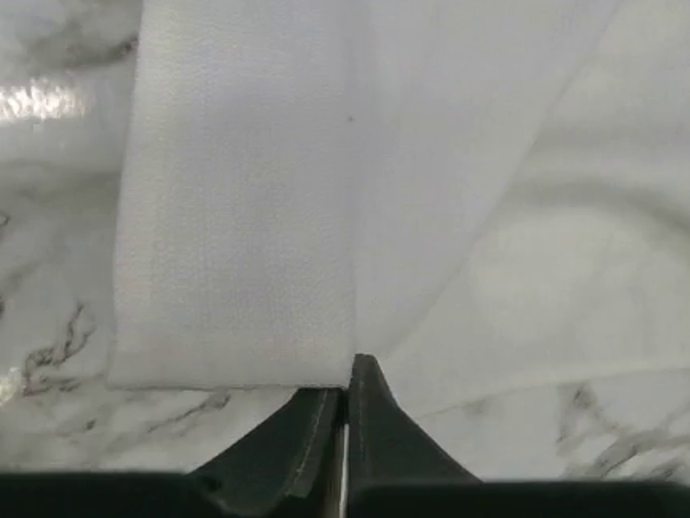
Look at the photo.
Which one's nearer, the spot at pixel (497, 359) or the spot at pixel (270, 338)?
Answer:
The spot at pixel (270, 338) is in front.
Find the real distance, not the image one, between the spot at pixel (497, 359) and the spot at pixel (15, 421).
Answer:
Around 18.9 centimetres.
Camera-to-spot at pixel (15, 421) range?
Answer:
Looks like 21.2 centimetres.
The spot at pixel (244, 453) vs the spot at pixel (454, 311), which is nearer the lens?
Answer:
The spot at pixel (244, 453) is closer.
